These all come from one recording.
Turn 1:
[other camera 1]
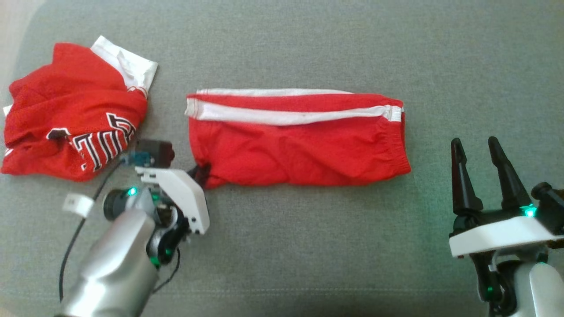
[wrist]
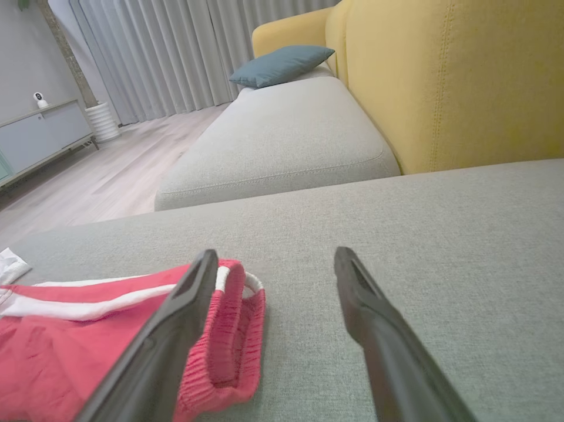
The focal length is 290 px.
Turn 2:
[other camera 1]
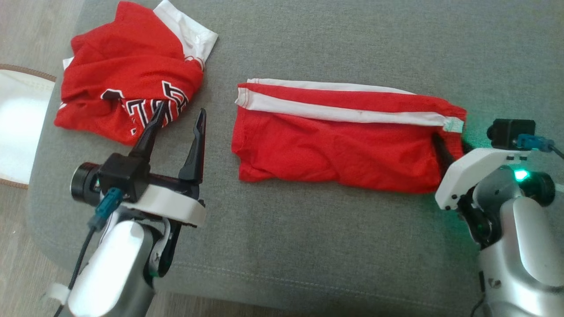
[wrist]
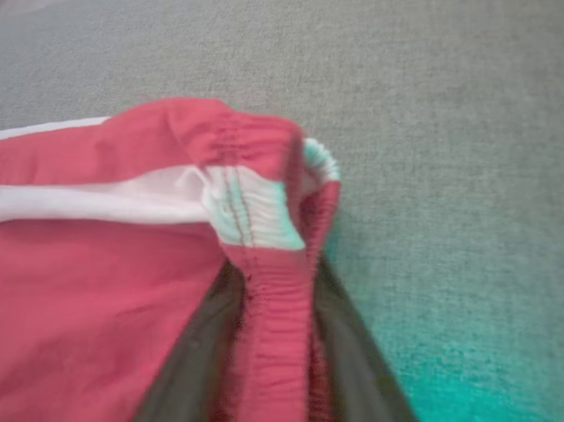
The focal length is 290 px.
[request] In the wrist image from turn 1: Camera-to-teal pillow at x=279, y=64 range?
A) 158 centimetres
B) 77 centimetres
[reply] A
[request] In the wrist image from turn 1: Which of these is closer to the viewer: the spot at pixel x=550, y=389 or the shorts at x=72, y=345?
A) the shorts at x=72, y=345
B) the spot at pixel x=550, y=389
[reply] B
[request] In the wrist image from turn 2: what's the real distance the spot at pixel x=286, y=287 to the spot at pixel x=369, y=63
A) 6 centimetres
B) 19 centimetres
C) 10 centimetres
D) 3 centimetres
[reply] C
